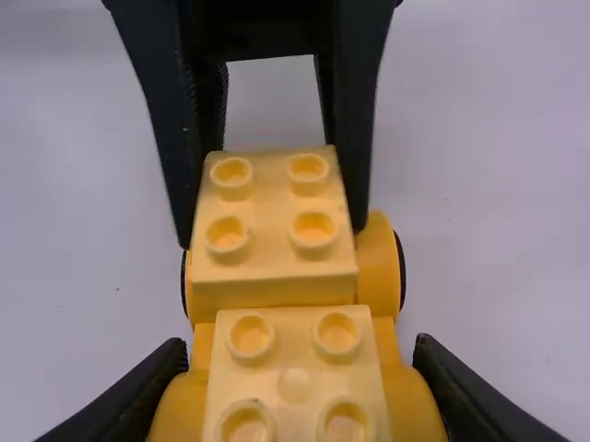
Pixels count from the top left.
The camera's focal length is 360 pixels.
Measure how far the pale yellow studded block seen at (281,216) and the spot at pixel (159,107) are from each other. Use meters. 0.035
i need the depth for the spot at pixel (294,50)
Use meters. 0.129
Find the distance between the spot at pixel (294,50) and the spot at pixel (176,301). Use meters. 0.098
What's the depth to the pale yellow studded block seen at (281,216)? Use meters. 0.081
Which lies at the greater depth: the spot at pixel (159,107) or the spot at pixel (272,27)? spot at pixel (272,27)
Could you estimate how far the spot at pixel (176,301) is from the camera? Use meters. 0.122
